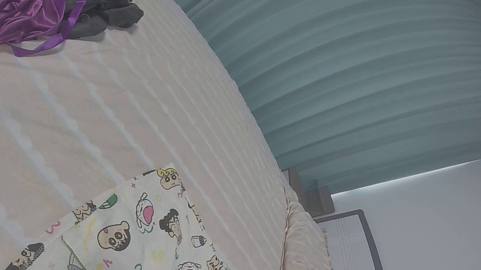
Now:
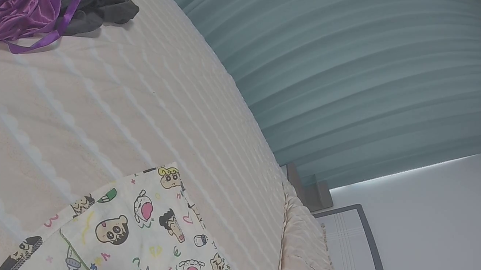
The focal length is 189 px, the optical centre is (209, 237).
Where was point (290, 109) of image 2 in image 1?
[293, 114]
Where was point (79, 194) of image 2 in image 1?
[82, 200]
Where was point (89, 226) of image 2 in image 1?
[91, 233]
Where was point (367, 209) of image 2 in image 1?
[368, 214]
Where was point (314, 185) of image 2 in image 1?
[315, 190]
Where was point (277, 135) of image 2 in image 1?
[279, 140]
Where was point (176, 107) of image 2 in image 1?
[180, 112]
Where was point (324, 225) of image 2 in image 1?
[325, 230]
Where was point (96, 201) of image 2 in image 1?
[97, 207]
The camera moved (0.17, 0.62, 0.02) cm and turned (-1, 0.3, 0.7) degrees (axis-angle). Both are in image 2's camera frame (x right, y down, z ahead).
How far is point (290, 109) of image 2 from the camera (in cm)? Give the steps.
Match in image 1: (293, 114)
Lens distortion: too large to triangulate
Depth ≈ 109.6 cm
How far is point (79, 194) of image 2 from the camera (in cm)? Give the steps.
Match in image 1: (82, 200)
Lens distortion: too large to triangulate
Depth ≈ 21.2 cm
